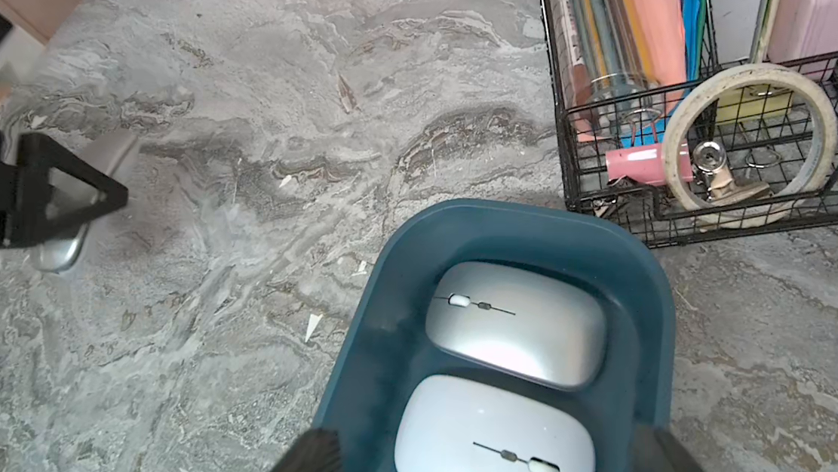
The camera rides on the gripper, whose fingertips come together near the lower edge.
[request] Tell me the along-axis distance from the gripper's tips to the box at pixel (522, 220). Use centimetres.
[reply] around 18.6cm
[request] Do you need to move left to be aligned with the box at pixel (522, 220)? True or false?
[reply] false
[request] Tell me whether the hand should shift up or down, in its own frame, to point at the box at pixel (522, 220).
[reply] down
